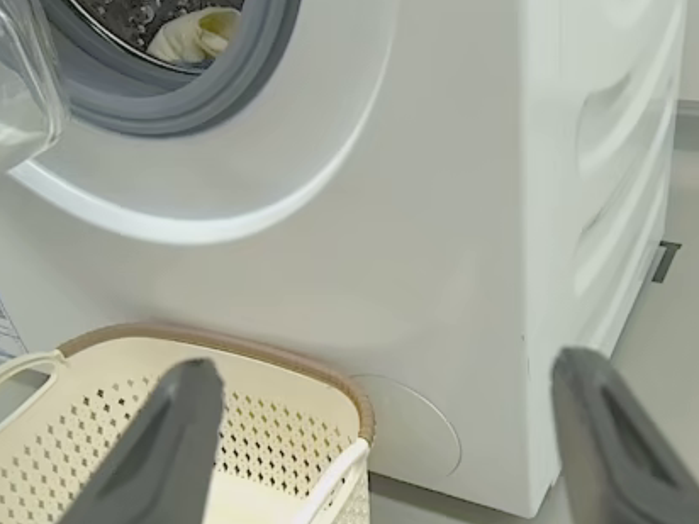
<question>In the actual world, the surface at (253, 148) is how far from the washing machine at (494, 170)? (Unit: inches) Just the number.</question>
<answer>7.0</answer>
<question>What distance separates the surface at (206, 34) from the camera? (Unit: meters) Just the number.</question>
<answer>0.643</answer>
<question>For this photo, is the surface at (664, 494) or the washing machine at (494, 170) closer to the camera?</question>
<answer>surface at (664, 494)</answer>
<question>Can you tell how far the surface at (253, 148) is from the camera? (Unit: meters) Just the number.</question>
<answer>0.558</answer>
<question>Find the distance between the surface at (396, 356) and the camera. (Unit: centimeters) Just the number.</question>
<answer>57.9</answer>
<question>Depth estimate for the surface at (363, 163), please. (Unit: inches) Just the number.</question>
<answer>19.5</answer>
